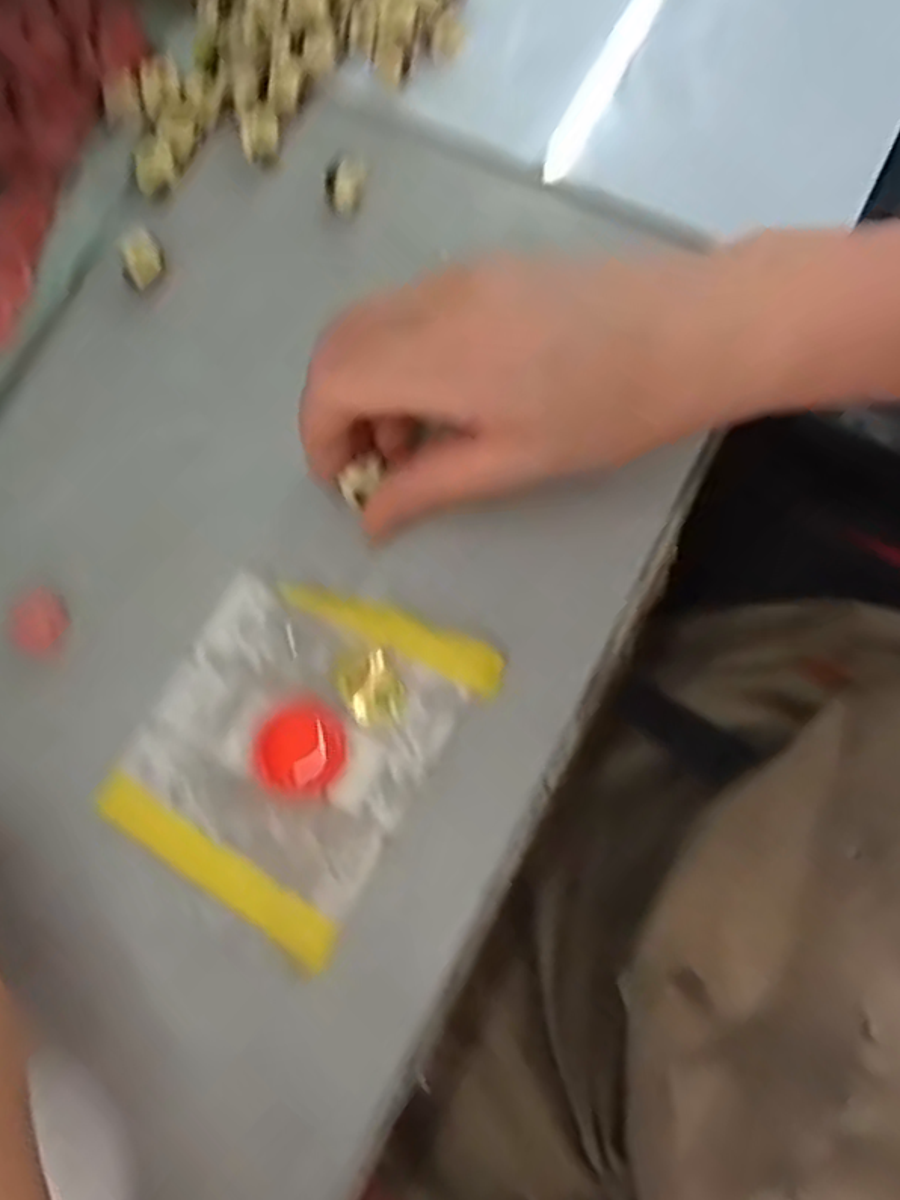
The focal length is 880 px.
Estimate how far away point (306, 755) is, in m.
0.287
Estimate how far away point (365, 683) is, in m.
0.291
